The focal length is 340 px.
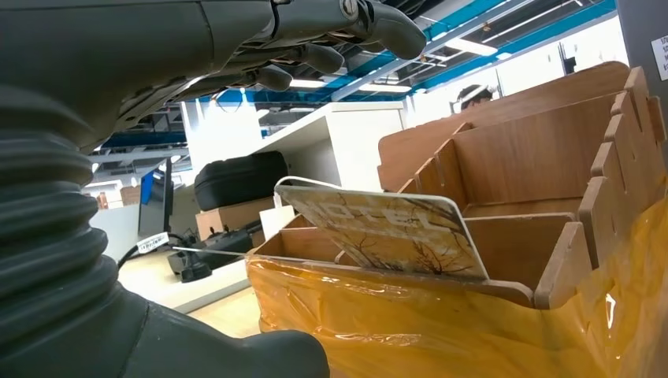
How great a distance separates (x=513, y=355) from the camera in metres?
0.087

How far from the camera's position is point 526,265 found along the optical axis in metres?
0.109
